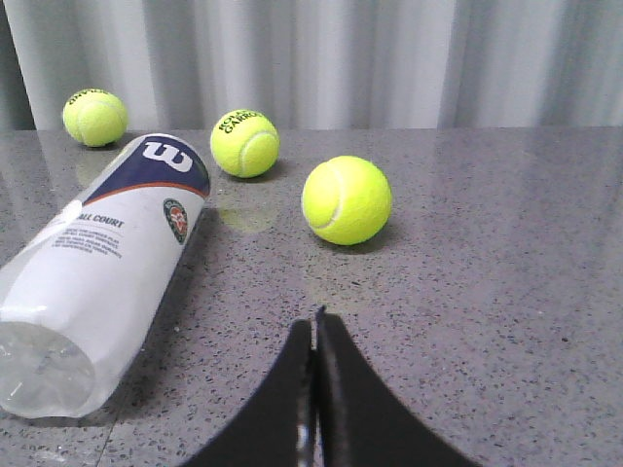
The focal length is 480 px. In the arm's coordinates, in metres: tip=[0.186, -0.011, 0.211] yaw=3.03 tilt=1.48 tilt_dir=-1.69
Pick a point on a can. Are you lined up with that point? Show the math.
Can: pixel (107, 264)
Going straight down, the gripper lands: below the picture
Error right in the picture ≈ -0.098 m
Error up in the picture ≈ 0.107 m
Picture right, in the arm's axes = (cos(yaw), sin(yaw)) = (cos(3.03), sin(3.03)) = (-0.994, 0.111)
Picture up, in the arm's axes = (-sin(yaw), cos(yaw)) = (-0.111, -0.994)
Move = error right * picture right + error up * picture up = -0.098 * (-0.994, 0.111) + 0.107 * (-0.111, -0.994) = (0.086, -0.117) m
Target = tip + move = (0.186, -0.011) + (0.086, -0.117) = (0.272, -0.128) m
Length of the move = sqrt(0.086^2 + (-0.117)^2) = 0.145 m
Lined up (within 0.02 m)? 0.145 >= 0.02, so no
